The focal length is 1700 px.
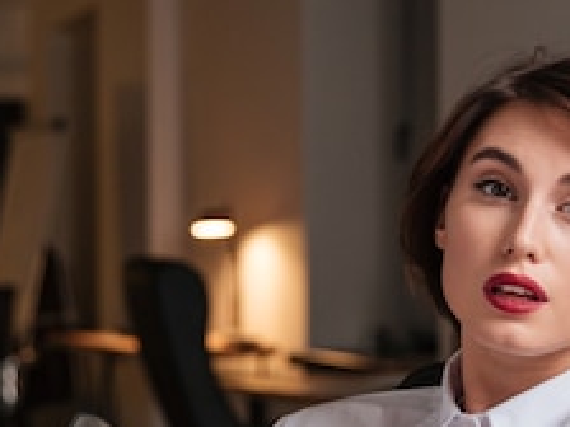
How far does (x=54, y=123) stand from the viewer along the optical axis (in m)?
10.0

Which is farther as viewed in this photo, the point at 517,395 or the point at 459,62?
the point at 459,62

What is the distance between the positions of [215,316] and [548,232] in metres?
5.73

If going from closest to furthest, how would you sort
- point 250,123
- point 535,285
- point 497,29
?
point 535,285, point 497,29, point 250,123

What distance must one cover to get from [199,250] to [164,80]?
1.34 metres

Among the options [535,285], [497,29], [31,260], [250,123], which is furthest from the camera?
[31,260]

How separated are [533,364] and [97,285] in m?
8.31

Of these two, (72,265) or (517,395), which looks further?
(72,265)

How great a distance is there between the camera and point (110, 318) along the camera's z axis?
938 centimetres

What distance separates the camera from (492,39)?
506 centimetres

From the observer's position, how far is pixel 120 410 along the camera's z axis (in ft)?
26.5

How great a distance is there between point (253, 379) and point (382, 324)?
1.41 m

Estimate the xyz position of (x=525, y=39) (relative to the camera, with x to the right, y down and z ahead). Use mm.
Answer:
(684, -494, 4870)

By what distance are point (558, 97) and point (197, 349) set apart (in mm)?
3292

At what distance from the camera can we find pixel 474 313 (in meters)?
1.42

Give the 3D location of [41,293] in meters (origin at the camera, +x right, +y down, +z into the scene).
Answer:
(-1.35, 0.45, 9.46)

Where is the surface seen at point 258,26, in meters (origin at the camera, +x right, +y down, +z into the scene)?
(-0.11, -0.76, 7.03)

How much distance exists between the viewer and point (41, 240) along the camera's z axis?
961cm

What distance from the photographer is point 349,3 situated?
6.54 meters

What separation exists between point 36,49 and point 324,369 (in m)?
6.02

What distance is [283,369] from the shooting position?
6.25 meters

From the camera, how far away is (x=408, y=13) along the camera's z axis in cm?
658
